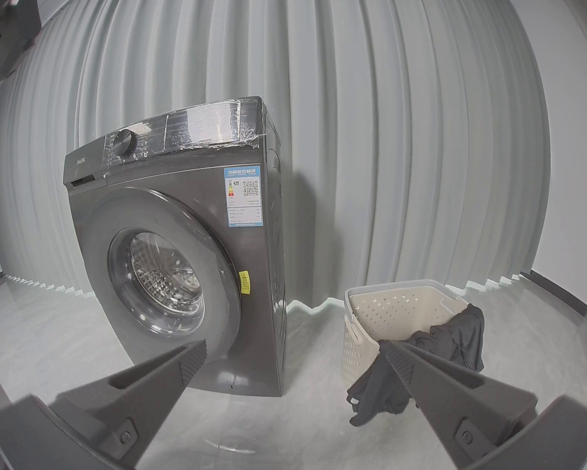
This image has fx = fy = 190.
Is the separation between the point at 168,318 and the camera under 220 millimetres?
no
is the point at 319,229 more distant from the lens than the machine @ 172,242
yes
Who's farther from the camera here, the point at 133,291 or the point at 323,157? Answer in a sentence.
The point at 323,157 lies farther out.
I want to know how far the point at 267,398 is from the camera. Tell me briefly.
534 millimetres from the camera.
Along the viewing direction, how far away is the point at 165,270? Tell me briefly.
Roughly 473 millimetres.
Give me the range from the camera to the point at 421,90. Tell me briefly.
Maybe 752 millimetres.
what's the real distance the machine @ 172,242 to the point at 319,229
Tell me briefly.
About 664 millimetres, straight-line.
